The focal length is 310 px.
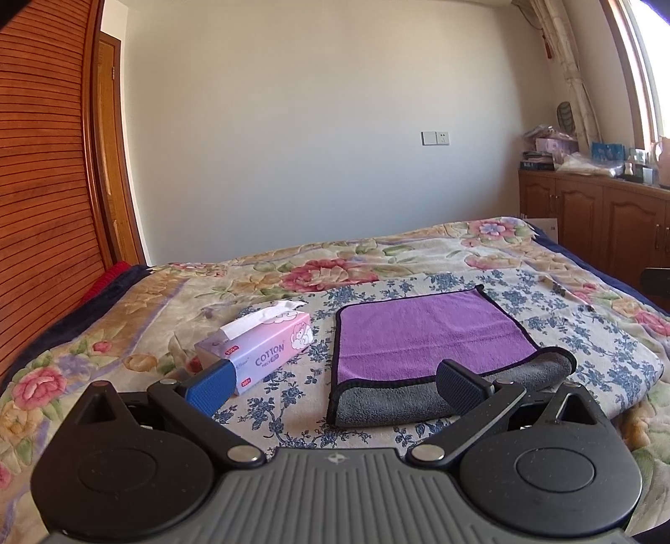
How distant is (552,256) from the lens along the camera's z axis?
74.3 centimetres

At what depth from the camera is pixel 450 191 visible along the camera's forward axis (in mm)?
1731

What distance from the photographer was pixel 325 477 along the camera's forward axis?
53 mm

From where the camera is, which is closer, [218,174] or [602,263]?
[602,263]

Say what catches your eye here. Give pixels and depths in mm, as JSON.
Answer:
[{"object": "bed", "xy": [482, 247], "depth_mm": 904}]

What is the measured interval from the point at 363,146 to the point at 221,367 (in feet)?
5.70

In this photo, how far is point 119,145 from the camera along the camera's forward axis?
1432 millimetres

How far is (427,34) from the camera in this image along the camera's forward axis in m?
1.36

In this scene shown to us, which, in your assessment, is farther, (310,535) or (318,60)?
(318,60)

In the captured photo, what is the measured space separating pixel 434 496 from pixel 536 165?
202.0cm

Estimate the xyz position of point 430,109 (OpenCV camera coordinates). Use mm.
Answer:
(543, -1056, 1551)

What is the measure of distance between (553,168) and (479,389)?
184.0 centimetres

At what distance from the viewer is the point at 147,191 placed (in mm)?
1642

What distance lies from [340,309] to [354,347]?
5.60 inches

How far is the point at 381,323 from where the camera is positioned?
0.51 metres

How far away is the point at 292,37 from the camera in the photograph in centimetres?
135.6

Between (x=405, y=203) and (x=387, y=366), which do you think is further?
(x=405, y=203)

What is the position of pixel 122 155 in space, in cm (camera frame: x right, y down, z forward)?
(-134.4, -84.1, 146.2)
